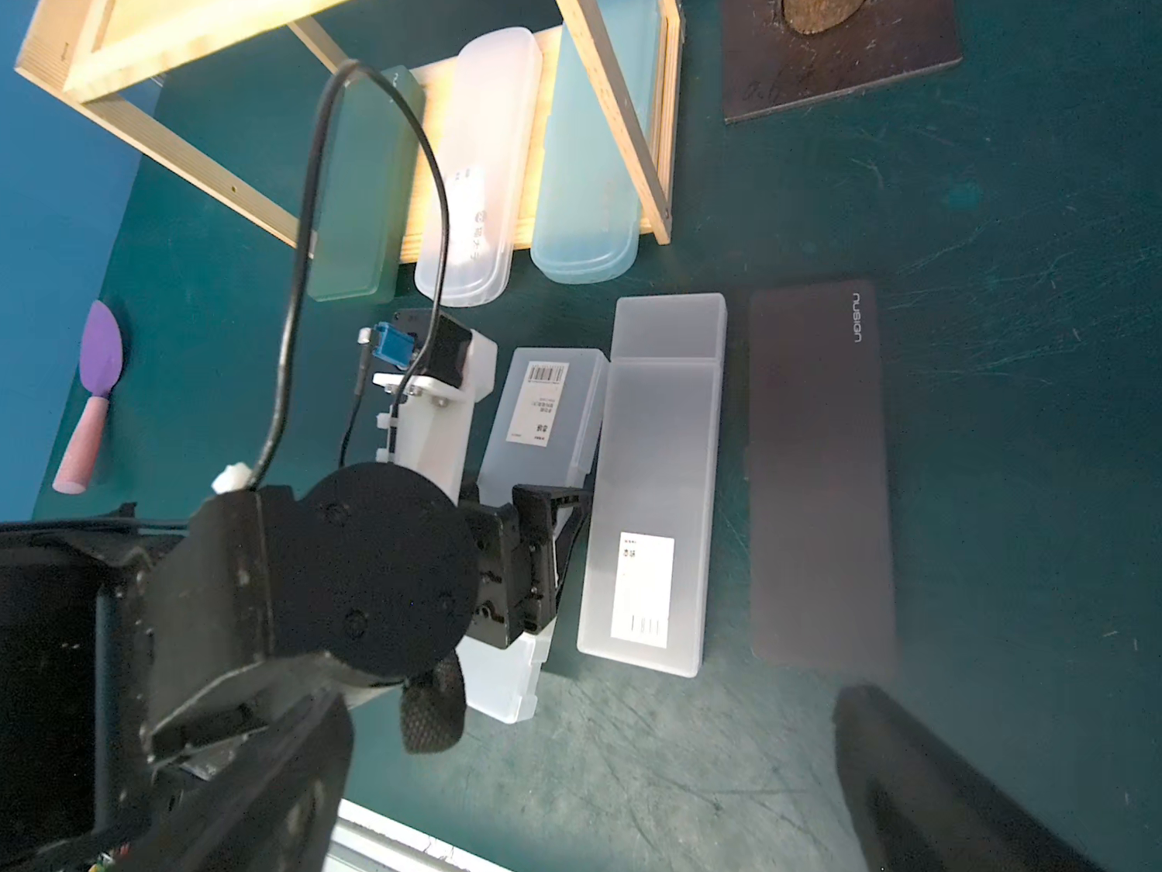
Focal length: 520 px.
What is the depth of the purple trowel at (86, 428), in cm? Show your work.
Real size ≈ 20.6 cm
Opposite edges: (73, 493), (110, 311)
Size in the image = √((110 - 73)² + (493 - 311)²) = 186 px
Depth = focal length · real size / size in the image = 520 · 20.6 / 186 = 57.6 cm
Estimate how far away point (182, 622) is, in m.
0.127
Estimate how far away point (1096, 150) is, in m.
0.289
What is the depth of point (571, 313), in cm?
39.5
